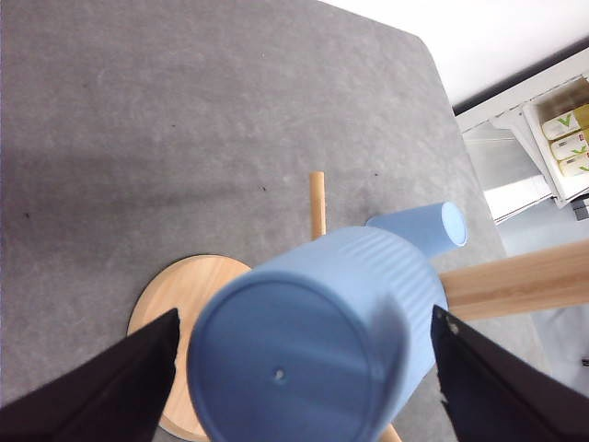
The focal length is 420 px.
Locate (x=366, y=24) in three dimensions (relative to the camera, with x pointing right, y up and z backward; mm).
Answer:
(108, 350, -749)

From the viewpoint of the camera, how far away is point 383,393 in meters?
0.098

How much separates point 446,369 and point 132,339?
0.081 meters

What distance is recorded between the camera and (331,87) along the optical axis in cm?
61.1

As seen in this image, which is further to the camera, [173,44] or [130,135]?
[173,44]

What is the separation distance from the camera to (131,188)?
357 millimetres

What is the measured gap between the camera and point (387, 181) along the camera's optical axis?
0.639 meters

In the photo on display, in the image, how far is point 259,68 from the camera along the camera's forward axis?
516 mm

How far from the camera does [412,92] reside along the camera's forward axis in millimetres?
795

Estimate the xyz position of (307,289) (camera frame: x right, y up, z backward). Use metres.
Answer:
(0.000, -0.016, -0.099)

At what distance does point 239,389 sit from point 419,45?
913mm

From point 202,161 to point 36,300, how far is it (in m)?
0.191

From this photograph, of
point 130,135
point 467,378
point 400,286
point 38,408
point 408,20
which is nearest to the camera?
point 38,408

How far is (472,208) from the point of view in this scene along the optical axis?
0.823 metres

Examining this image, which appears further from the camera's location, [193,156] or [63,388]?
[193,156]

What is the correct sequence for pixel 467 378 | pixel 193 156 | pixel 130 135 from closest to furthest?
pixel 467 378 < pixel 130 135 < pixel 193 156

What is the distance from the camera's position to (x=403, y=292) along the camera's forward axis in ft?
0.428

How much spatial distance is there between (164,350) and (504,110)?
1.555m

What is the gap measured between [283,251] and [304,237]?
1.49 inches

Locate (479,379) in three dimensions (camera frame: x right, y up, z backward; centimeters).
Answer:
(3.9, -3.6, -9.4)

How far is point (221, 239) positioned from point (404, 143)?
423 mm

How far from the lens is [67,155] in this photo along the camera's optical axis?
33.0 cm

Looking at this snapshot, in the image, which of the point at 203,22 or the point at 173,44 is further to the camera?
the point at 203,22
